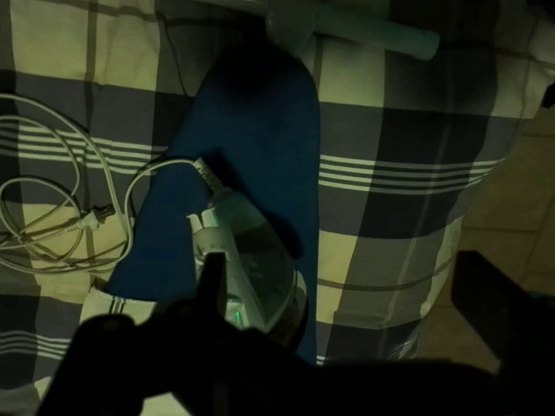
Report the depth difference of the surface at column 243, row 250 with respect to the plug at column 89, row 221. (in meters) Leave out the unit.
-0.135
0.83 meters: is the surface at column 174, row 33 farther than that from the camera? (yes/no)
No
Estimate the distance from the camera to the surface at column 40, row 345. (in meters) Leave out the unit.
0.600
